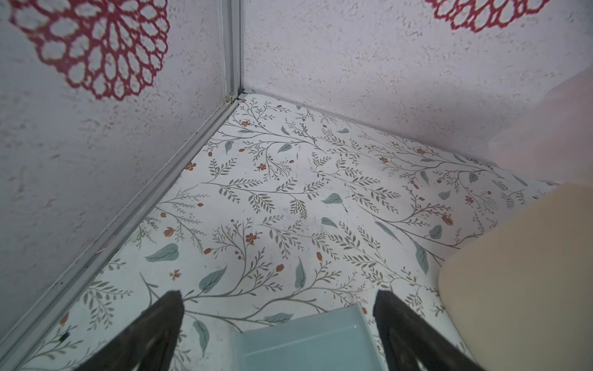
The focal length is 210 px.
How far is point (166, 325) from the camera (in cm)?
8.3
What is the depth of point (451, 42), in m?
0.345
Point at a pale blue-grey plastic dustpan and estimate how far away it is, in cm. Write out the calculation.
Location: (324, 340)
Endpoints: (235, 337), (372, 337)
Size in the image = 372 - 235 = 137 px
Physical size ≈ 13.4 cm
Depth = focal length × physical size / size in the image = 210 × 13.4 / 137 = 20.5 cm
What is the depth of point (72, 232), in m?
0.245
